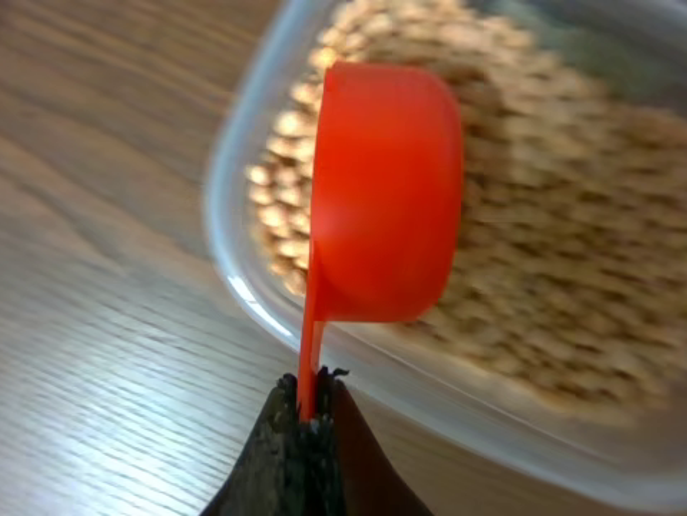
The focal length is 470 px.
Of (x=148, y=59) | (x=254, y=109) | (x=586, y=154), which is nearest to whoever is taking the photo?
(x=254, y=109)

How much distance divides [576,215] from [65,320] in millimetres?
199

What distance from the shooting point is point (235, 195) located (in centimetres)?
12.0

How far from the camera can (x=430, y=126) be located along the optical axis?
103 millimetres

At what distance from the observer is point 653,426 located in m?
0.142

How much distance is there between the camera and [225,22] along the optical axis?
184mm

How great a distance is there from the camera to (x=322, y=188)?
3.69 inches

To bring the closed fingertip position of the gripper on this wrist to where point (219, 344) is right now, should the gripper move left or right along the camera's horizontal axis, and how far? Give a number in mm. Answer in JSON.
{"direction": "left", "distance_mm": 42}

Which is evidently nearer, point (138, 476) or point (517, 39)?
point (517, 39)

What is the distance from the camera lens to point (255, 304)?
12.1cm

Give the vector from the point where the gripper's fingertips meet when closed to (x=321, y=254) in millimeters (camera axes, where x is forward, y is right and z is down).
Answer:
(0, 5, -35)

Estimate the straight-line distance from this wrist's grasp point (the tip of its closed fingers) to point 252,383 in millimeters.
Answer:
104

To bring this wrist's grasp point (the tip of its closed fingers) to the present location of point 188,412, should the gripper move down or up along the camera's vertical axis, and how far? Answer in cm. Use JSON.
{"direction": "down", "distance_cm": 3.2}

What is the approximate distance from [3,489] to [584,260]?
253 millimetres

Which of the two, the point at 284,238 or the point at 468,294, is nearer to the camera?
the point at 284,238

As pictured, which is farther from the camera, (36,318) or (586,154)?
(36,318)

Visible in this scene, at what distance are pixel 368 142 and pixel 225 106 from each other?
0.361 feet

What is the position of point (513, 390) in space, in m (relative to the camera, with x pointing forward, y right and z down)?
(0.155, 0.054, 0.042)

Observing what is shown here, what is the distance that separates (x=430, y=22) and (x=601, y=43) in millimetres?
45

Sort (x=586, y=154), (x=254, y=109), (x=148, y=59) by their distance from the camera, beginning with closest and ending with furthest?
(x=254, y=109) < (x=586, y=154) < (x=148, y=59)

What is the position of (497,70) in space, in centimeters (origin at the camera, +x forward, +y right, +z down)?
(13.7, 4.3, -5.3)

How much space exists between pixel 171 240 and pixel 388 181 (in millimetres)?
123

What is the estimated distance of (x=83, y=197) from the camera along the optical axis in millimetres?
186

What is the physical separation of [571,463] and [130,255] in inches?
6.71

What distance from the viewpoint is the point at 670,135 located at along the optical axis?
5.54 inches

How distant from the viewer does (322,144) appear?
0.096m

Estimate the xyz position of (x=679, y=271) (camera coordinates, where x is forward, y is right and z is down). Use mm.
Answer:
(148, 99, 4)
